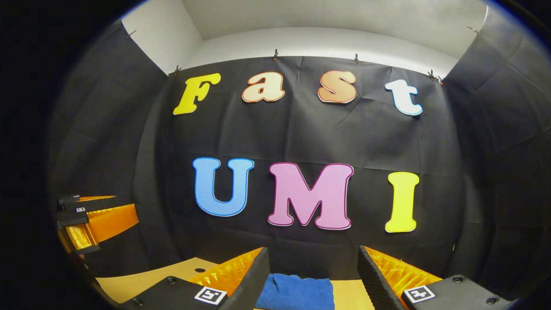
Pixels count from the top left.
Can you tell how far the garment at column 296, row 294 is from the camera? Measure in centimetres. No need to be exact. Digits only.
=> 51
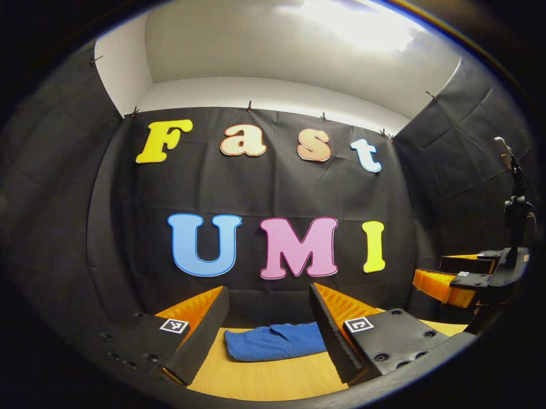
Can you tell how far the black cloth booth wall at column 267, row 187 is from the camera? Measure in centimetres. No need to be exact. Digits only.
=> 86
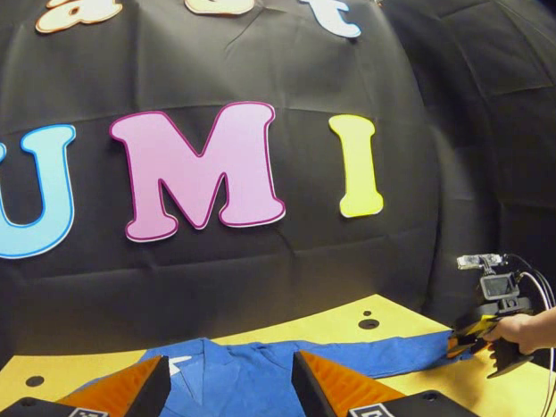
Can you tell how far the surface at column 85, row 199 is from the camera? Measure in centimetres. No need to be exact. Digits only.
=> 51
